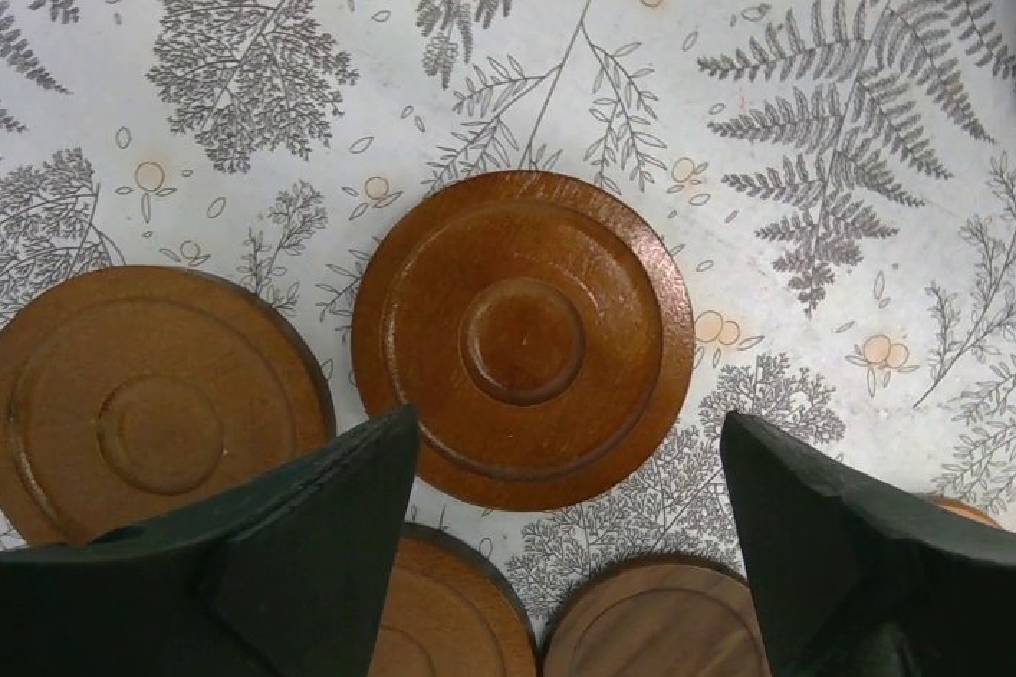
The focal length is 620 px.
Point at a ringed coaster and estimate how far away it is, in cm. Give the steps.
Pixel: (523, 331)
Opposite edges: (352, 340), (691, 340)
Apparent size = 691 - 352 = 339 px
True size ≈ 10.8 cm
Depth = focal length · true size / apparent size = 620 · 10.8 / 339 = 19.8 cm
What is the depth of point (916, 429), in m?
0.22
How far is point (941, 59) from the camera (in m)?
0.20
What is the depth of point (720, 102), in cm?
20.0
